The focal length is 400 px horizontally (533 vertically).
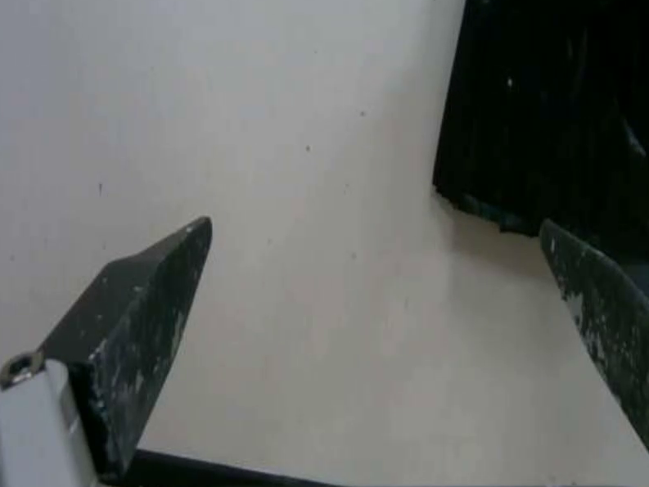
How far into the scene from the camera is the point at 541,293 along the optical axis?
504 millimetres

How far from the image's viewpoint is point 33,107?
0.499m

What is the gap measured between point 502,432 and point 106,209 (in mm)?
585

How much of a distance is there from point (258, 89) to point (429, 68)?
198 mm

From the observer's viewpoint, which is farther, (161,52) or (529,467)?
(529,467)

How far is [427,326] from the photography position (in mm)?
529

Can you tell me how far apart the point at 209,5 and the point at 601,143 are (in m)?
0.436

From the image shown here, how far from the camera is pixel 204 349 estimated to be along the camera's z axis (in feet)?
1.856

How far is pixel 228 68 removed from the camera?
0.466 m

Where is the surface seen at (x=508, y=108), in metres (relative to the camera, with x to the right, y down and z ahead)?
(0.194, -0.106, 0.408)

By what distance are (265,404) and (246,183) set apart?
0.243m

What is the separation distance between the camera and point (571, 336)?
20.33 inches

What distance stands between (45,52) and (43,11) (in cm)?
3.5

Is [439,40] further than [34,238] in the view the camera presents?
No

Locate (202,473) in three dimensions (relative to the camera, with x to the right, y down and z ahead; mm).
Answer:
(-183, 260, 614)

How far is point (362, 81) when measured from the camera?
45.5 cm

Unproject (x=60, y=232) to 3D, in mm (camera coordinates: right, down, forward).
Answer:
(-347, -11, 538)

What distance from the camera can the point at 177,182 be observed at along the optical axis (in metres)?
0.507

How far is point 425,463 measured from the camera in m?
0.586

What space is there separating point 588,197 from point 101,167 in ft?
1.868

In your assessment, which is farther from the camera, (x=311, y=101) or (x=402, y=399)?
(x=402, y=399)
